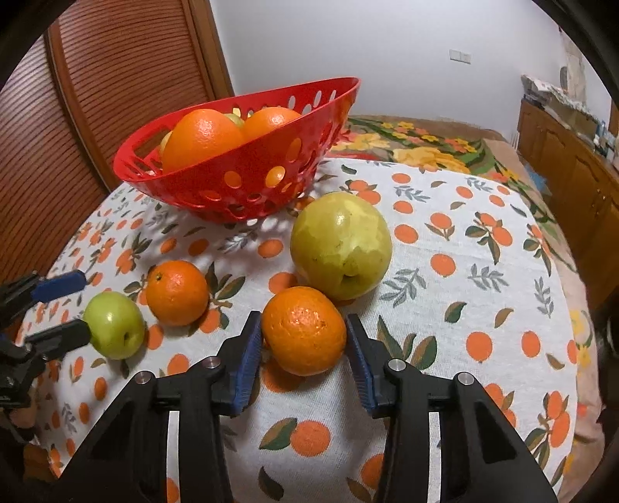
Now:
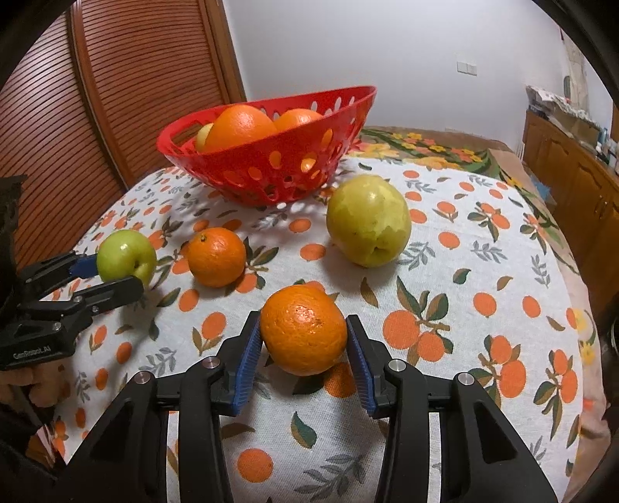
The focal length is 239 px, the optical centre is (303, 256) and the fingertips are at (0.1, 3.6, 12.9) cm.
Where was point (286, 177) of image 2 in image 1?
[251, 194]
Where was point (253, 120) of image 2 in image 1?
[213, 128]
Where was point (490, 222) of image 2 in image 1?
[491, 238]
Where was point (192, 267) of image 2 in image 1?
[151, 308]
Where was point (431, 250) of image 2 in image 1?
[421, 280]
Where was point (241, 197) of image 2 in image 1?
[205, 215]
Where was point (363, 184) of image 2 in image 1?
[328, 200]
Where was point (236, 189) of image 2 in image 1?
[198, 209]
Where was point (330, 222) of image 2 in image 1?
[293, 247]
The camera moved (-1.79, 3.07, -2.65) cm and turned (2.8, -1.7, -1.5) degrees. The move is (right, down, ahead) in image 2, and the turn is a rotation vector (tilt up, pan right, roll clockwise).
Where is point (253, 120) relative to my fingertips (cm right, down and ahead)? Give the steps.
Match in image 1: (213, 128)
Lens distortion: too large to triangulate
Depth by eye ≈ 19.4 cm
Right of the camera ≈ -4.6 cm
Down from the camera ≈ -12.8 cm
From the fingertips = (right, down, depth) - fingertips = (-4.6, -12.8, 19.4) - (0.1, 3.6, 12.9) = (-4.7, -16.4, 6.5) cm
If I closed now, would that point be between the fingertips? no
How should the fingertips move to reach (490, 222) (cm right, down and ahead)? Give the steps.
Match in image 1: (491, 238)
Lens distortion: too large to triangulate
Depth by eye ≈ 18.5 cm
Right of the camera ≈ 19.0 cm
Down from the camera ≈ -3.4 cm
From the fingertips = (right, down, depth) - fingertips = (19.0, -3.4, 18.5) - (0.1, 3.6, 12.9) = (18.9, -7.0, 5.6) cm
If I closed now, would that point be between the fingertips? no
